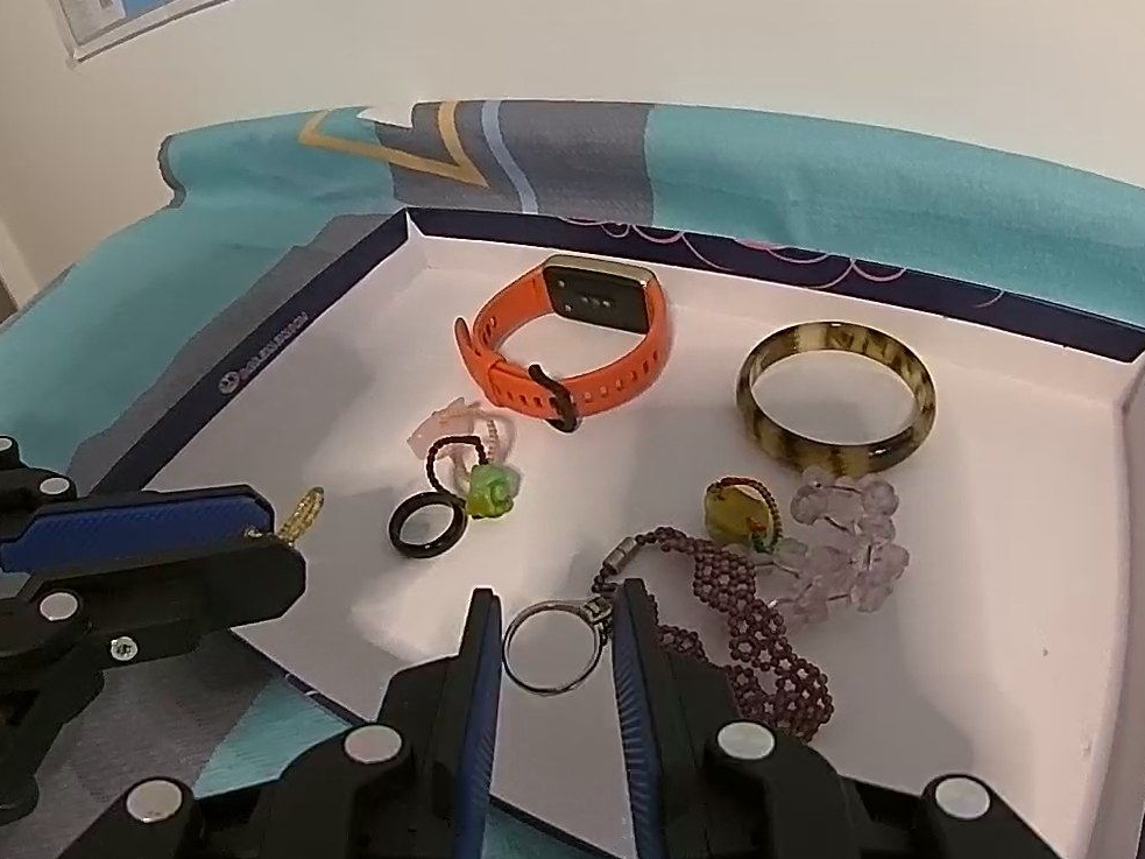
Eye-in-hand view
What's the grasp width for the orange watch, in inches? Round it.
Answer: I'd say 3 inches.
